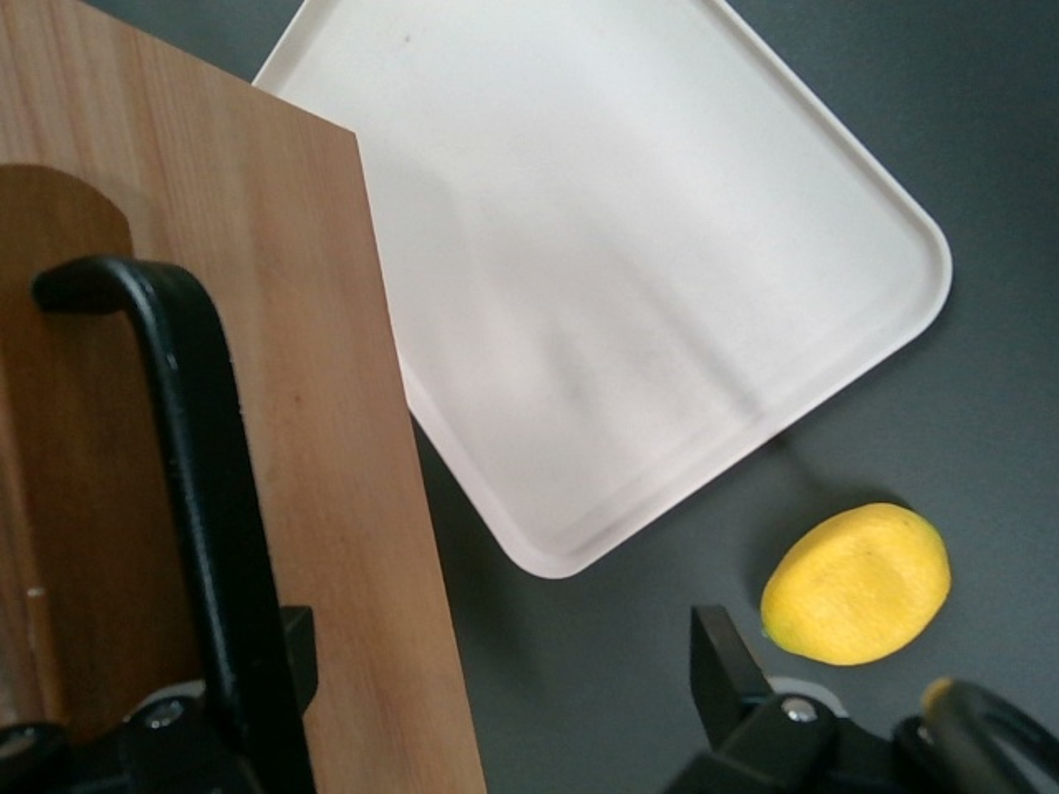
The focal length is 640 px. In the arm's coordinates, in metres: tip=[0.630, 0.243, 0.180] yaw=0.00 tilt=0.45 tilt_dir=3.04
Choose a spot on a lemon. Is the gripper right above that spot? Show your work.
Lemon: at (857, 583)
Where the gripper would land: (682, 468)
Gap right in the image ≈ 0.082 m
Gap up in the image ≈ -0.037 m
Image right, in the arm's axes = (cos(yaw), sin(yaw)) = (cos(0.00), sin(0.00)) = (1.000, 0.000)
Image up, in the arm's axes = (-sin(yaw), cos(yaw)) = (0.000, 1.000)
Move = gap right * image right + gap up * image up = 0.082 * (1.000, 0.000) + (-0.037) * (0.000, 1.000) = (0.082, -0.037) m
New position = tip + move = (0.630, 0.243) + (0.082, -0.037) = (0.712, 0.206) m
Distance to move = sqrt(0.082^2 + (-0.037)^2) = 0.090 m
Lined up (within 0.02 m)? 0.090 >= 0.02, so no
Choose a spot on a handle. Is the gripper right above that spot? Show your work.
Handle: at (207, 497)
Where the gripper would land: (682, 468)
Gap right in the image ≈ -0.016 m
Gap up in the image ≈ 0.043 m (as if seen from straight overhead; perspective puts the point's pixel below the landing spot)
Image right, in the arm's axes = (cos(yaw), sin(yaw)) = (cos(0.00), sin(0.00)) = (1.000, 0.000)
Image up, in the arm's axes = (-sin(yaw), cos(yaw)) = (0.000, 1.000)
Move = gap right * image right + gap up * image up = -0.016 * (1.000, 0.000) + 0.043 * (0.000, 1.000) = (-0.016, 0.043) m
New position = tip + move = (0.630, 0.243) + (-0.016, 0.043) = (0.614, 0.286) m
Distance to move = sqrt((-0.016)^2 + 0.043^2) = 0.046 m
Lined up (within 0.02 m)? 0.046 >= 0.02, so no
